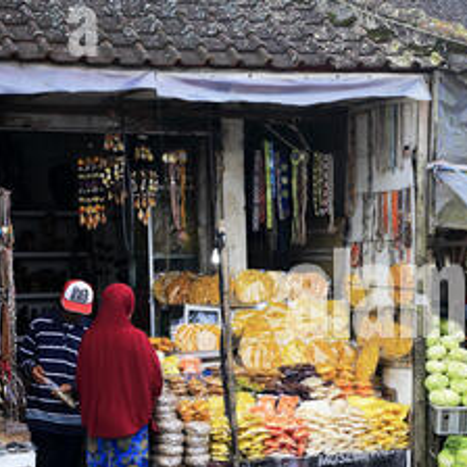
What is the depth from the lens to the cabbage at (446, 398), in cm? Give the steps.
Edges: (428, 397), (460, 397)
Physical size across the line of sight ≈ 25.0 cm
Size in pixels = 460 − 428 = 32 px
Focal length ≈ 1260 px
Distance = focal length × physical size / size in pixels = 1260 × 25.0 / 32 = 984.4 cm
